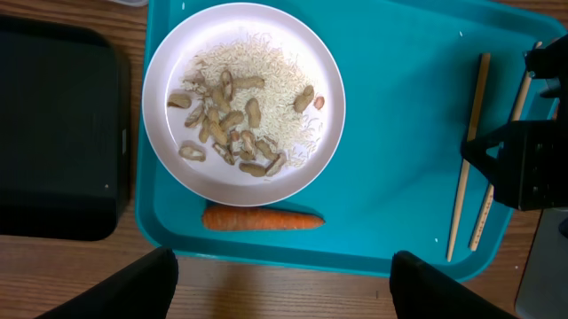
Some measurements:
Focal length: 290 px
Depth-wise, along the approach, the white bowl @ (229,21) lies in front of the fingers by 8.4 in.
The gripper is lined up with the white bowl @ (229,21) once it moves 1.9 in to the left and 2.8 in up.
The forward offset of the orange carrot @ (225,218) from the gripper's fingertips along the approach axis is 6.3 in.
